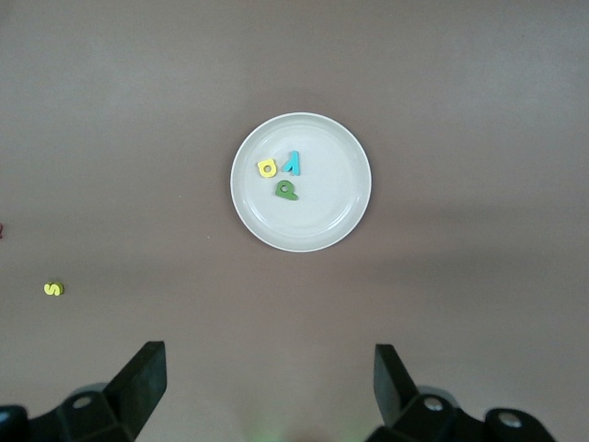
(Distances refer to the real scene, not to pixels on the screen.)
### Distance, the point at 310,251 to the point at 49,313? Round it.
approx. 44 centimetres

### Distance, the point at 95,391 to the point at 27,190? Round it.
approx. 55 centimetres

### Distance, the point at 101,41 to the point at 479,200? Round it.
approx. 58 centimetres

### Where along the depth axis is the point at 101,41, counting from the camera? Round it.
approx. 48 centimetres

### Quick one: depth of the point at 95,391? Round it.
approx. 11 centimetres

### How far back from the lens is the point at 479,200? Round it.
approx. 53 centimetres

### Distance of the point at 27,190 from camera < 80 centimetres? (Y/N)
Y

